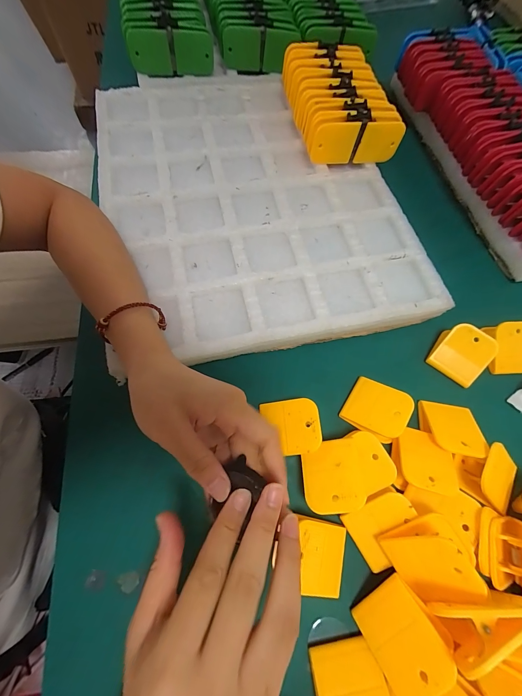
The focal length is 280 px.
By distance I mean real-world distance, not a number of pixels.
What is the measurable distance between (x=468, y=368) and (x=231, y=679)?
12.12 inches

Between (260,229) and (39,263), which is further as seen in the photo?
(39,263)

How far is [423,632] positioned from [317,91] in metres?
0.544

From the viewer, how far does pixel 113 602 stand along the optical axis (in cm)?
21.1

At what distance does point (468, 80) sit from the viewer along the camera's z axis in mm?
382

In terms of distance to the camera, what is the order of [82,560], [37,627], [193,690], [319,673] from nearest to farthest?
[193,690]
[319,673]
[82,560]
[37,627]

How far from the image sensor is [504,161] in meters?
0.328

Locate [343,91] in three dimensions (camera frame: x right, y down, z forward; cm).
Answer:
(10.5, -32.4, 35.3)

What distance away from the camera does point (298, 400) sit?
255 millimetres

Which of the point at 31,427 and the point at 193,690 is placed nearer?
the point at 193,690

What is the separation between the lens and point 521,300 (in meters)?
0.369

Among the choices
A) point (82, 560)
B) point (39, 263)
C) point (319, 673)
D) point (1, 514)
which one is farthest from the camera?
point (39, 263)

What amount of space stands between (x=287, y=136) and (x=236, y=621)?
1.640 feet

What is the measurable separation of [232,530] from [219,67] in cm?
63.3

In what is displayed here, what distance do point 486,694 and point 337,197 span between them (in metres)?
0.444

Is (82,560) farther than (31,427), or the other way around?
(31,427)

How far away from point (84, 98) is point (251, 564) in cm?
200.8

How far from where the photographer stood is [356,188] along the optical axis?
1.170 feet

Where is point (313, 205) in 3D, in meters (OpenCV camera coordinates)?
(0.066, -0.178, 0.348)

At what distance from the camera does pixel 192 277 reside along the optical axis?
0.297 metres

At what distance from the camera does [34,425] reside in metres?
0.322

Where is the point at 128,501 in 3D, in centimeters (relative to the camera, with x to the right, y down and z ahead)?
(-11.6, 13.3, 24.3)

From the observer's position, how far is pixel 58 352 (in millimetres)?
608
